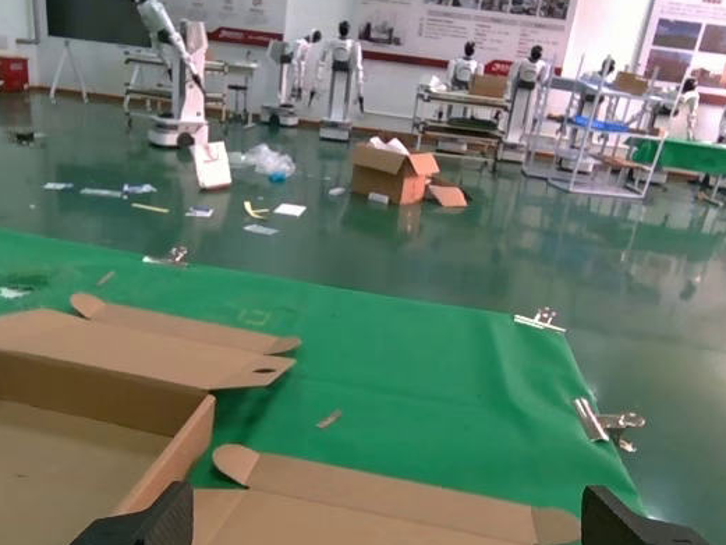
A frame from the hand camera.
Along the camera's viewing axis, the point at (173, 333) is 2.2 feet out.
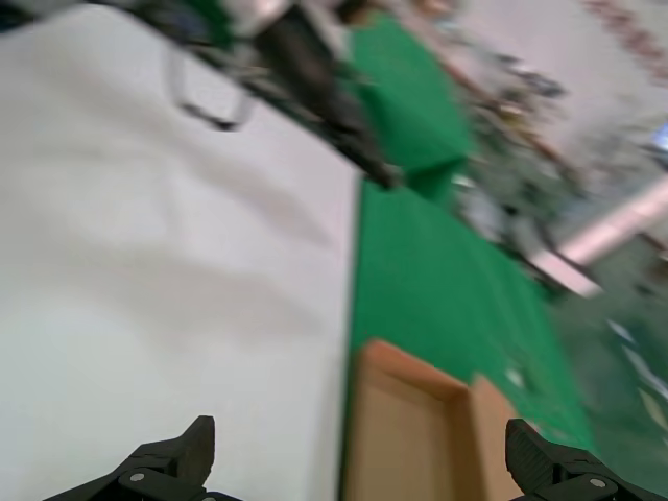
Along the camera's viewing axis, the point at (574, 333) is 10.1 feet out.
